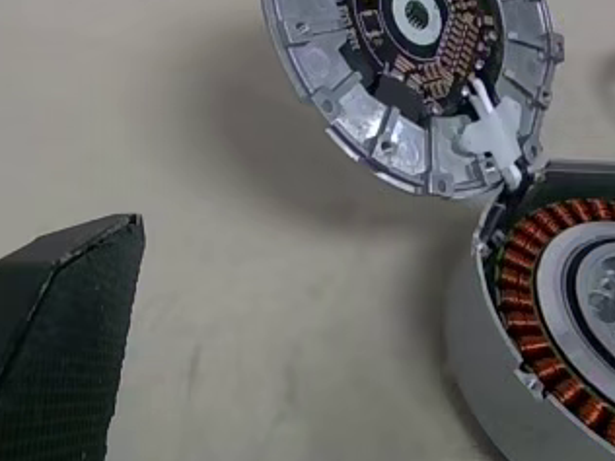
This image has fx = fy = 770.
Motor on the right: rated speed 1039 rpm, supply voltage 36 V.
Let me know the depth of the lid at (407, 10). Roughly is fine. Reply in plain English. -> The lid at (407, 10) appears at a camera distance of 18 cm.
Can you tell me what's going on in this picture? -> An opened motor with a ring of wire coils sits on a pale surface, with its round metal cover tilted beside it and a dark gripper finger at the left edge.
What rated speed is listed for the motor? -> 1039 rpm
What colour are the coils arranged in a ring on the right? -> They are a coppery orange-brown.
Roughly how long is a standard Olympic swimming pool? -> 50 metres
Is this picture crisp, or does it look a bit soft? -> It looks a bit soft, with fine details slightly blurred.
